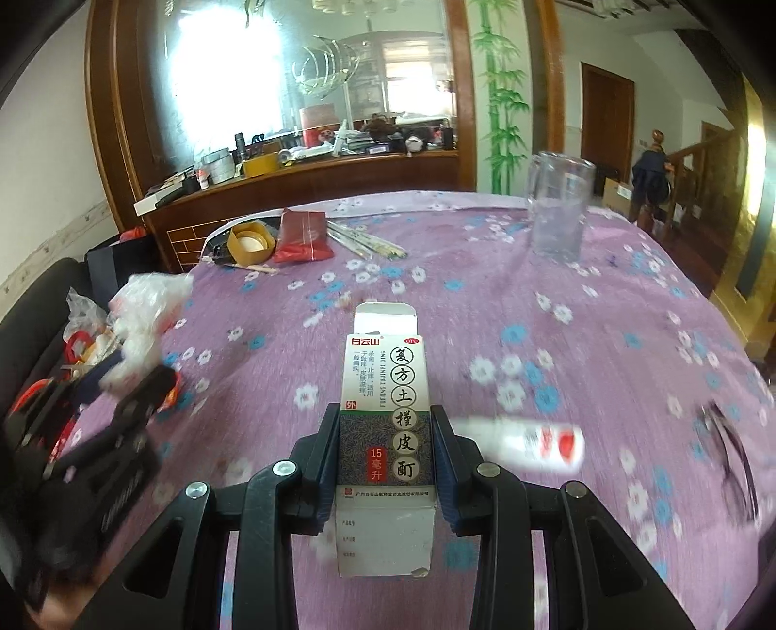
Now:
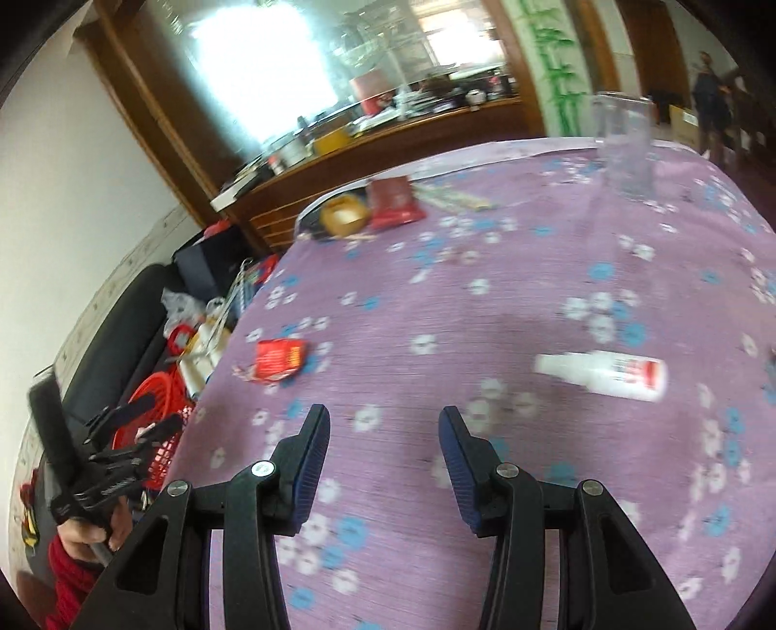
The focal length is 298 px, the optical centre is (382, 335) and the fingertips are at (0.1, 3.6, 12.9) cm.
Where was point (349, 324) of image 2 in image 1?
[232, 363]
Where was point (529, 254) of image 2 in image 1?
[436, 308]
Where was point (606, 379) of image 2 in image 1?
[513, 448]
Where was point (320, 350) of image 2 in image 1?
[197, 388]
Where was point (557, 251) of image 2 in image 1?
[467, 307]
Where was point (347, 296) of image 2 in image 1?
[235, 331]
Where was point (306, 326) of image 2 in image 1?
[189, 358]
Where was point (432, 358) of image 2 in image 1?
[314, 413]
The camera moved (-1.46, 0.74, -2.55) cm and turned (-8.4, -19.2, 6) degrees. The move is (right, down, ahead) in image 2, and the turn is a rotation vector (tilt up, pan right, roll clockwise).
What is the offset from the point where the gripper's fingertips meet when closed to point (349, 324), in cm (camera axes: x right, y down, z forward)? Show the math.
Match in image 1: (232, 363)
Lens distortion: small
With the camera's turn undone = (232, 363) rotated by (8.4, 19.2, -6) degrees = (344, 327)
Shift in x = 344 - 349 = -5 px, too small to triangulate
Estimated depth: about 32.9 cm
Right of the camera = (x - centre x) * depth / focal length = (349 - 382) * 32.9 / 298 = -3.6 cm
Down from the camera = (y - centre y) * depth / focal length = (324 - 335) * 32.9 / 298 = -1.2 cm
Offset = (right, down, depth) - fingertips = (-3.6, -1.2, 32.9) - (0.1, 3.6, 12.9) = (-3.7, -4.8, 20.0) cm
Between the fingers? no
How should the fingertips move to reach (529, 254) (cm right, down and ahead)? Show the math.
Match in image 1: (436, 308)
Lens distortion: too large to triangulate
Estimated depth: about 28.4 cm
Right of the camera: about 15.7 cm
Down from the camera: about -8.7 cm
Offset = (right, down, depth) - fingertips = (15.7, -8.7, 28.4) - (0.1, 3.6, 12.9) = (15.6, -12.3, 15.5) cm
Between the fingers? no
